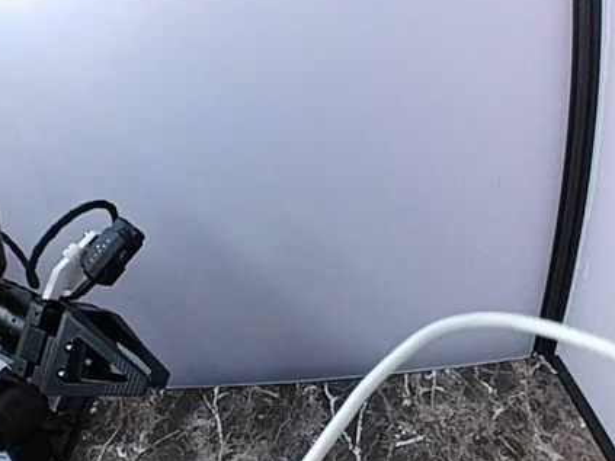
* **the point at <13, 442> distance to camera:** 0.485 meters
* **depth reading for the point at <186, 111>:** 0.589 meters
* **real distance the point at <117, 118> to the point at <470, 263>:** 0.524 meters
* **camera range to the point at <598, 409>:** 0.589 meters
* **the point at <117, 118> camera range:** 0.587 meters
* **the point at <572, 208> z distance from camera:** 0.644 meters
